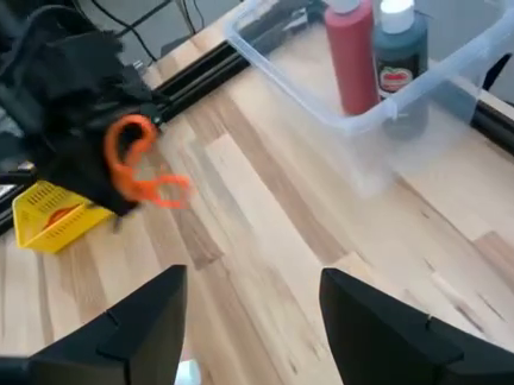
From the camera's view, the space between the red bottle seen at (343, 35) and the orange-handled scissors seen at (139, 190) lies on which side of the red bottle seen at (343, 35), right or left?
Left

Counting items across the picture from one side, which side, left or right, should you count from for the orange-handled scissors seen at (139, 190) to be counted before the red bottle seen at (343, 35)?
Left

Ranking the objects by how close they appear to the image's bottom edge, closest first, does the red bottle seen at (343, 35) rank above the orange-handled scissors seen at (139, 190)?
No

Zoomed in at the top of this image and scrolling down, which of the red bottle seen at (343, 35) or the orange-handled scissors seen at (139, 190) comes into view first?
The red bottle

